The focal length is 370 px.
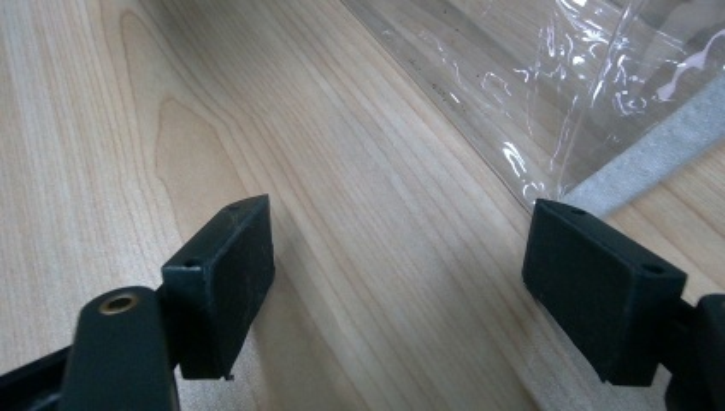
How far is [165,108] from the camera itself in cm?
13.3

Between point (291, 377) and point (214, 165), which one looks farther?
point (214, 165)

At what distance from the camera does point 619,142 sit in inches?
5.04

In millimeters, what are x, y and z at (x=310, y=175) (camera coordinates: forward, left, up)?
(120, 17, 9)

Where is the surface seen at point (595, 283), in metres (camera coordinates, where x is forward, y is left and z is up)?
(0.068, -0.043, -0.014)

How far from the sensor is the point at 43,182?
0.384ft

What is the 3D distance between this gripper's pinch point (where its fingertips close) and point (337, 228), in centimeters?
1.6

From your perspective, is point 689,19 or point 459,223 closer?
point 459,223

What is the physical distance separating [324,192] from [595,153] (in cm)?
9.3

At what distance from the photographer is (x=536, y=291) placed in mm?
96

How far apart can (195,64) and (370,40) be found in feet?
0.23

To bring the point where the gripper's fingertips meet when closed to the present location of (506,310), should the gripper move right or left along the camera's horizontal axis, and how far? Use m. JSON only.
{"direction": "right", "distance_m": 0.030}

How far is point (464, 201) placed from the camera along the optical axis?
0.380ft

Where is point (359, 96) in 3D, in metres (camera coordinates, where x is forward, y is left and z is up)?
(0.137, 0.001, 0.040)

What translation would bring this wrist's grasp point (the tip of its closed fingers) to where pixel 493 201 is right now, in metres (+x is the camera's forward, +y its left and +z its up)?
(0.004, -0.032, 0.008)

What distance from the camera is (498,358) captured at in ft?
0.31

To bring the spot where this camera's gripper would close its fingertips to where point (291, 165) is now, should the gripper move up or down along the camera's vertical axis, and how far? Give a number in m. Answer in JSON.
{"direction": "up", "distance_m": 0.020}

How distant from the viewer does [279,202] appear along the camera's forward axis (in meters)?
0.12

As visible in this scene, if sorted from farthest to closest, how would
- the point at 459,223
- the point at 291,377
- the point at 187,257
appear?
the point at 459,223
the point at 291,377
the point at 187,257

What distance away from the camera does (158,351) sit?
1.94 inches

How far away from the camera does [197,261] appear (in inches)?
2.42

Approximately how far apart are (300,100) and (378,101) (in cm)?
2.9

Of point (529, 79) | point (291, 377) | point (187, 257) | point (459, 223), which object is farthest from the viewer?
point (529, 79)

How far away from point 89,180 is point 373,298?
0.319 ft

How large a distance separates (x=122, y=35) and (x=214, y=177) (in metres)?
0.09

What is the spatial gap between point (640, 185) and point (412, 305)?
63mm

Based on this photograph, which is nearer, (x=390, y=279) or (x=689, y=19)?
(x=390, y=279)
